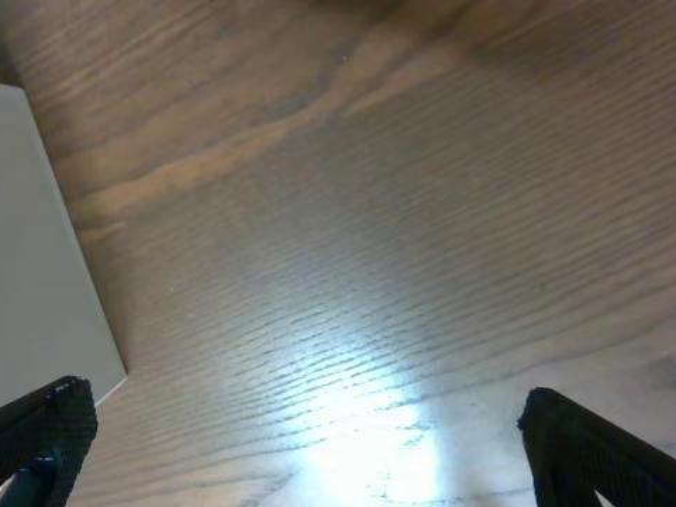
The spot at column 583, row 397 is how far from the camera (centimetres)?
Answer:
25.7 centimetres, roughly.
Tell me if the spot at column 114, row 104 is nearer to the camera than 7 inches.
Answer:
nope
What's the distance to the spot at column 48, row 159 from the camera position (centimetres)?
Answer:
The camera is 25.5 centimetres from the spot at column 48, row 159.
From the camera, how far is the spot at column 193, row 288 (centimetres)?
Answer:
Around 26.3 centimetres.
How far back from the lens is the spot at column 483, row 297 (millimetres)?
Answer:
Its depth is about 250 millimetres.
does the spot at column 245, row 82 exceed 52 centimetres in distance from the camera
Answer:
nope
